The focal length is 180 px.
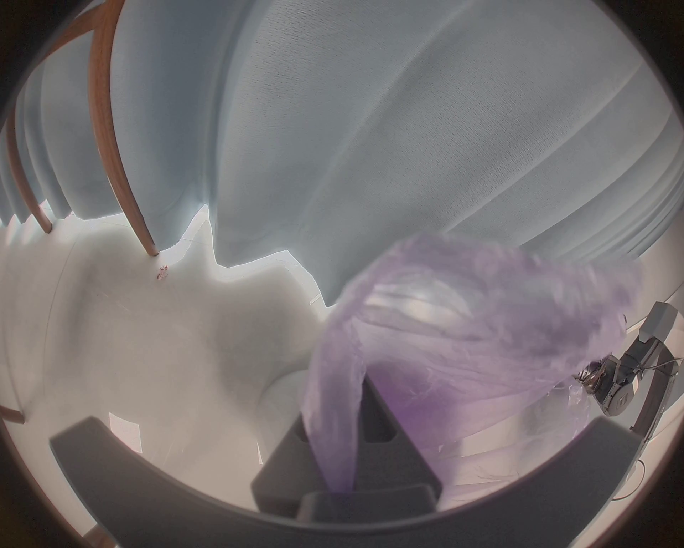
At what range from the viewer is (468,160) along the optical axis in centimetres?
13.5

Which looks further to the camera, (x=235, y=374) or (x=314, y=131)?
(x=235, y=374)

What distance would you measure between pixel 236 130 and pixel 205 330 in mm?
299

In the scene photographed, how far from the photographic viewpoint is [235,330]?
11.49 inches

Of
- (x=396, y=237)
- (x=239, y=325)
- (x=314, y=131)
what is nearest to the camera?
(x=314, y=131)

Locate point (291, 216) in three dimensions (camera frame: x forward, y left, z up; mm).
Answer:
(285, 80, 94)

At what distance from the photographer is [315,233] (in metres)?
0.312

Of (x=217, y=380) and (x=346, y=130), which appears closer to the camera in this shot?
(x=346, y=130)

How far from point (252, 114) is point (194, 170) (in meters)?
0.217

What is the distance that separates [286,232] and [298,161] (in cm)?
15.2

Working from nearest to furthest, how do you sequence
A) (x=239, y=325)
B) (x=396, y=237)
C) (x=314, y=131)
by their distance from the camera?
(x=314, y=131)
(x=396, y=237)
(x=239, y=325)

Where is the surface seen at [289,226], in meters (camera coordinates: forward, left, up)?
(0.306, 0.091, 0.084)

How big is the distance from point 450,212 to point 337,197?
0.499 ft

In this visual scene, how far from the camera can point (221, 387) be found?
238mm

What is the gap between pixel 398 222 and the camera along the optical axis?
211 millimetres

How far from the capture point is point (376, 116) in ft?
0.544

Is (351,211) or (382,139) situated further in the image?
(351,211)

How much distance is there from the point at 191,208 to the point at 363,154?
317 mm

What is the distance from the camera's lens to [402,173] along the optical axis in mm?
182

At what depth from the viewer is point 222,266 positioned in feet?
1.069

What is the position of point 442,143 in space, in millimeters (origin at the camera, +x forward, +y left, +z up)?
(143, -98, 128)

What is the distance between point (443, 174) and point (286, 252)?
339mm

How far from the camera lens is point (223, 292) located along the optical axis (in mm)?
307
